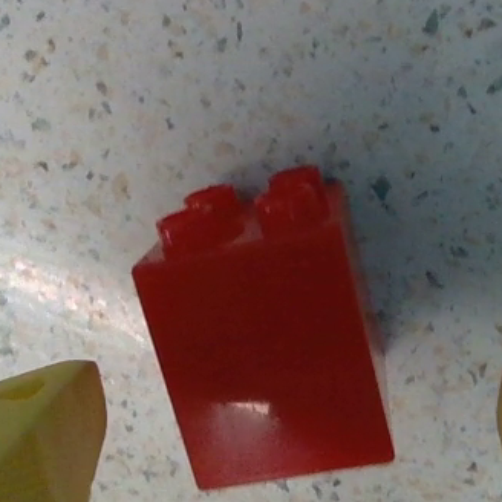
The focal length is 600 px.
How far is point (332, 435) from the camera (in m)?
0.090
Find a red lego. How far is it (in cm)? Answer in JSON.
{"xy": [253, 293], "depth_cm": 8.7}
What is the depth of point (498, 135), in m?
0.109
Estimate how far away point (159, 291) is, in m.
0.088
